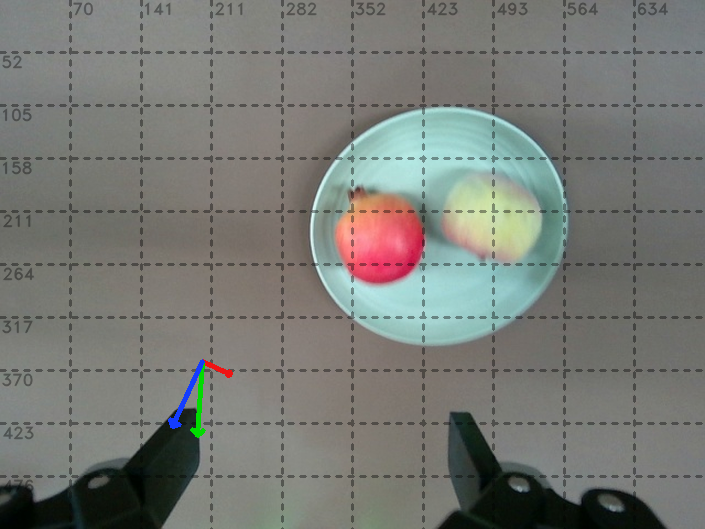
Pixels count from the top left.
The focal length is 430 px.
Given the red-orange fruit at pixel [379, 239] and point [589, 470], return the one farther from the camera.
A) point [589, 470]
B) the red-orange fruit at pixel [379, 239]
A
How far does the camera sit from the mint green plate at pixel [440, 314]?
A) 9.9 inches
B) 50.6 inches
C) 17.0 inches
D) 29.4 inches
C
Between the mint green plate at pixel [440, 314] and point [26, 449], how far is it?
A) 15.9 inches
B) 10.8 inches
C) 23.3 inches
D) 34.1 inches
C
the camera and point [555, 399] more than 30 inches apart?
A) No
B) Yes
A
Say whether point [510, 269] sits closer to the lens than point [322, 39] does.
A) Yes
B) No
B
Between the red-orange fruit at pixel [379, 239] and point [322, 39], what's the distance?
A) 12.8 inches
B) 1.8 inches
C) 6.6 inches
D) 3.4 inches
C
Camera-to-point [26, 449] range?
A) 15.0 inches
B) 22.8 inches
B
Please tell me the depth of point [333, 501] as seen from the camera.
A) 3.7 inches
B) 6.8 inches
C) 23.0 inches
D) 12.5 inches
C
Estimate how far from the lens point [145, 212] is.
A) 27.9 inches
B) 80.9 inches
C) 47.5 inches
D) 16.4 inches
D
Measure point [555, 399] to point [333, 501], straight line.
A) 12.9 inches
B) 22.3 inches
A
